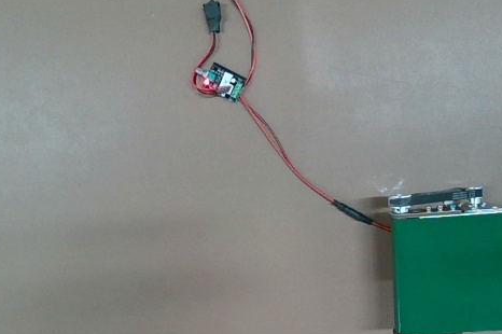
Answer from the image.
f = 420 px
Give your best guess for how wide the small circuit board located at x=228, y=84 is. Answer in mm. 36 mm.
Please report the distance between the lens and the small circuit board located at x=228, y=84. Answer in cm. 54.8 cm.
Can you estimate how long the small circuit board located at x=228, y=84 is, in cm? 5.1 cm.
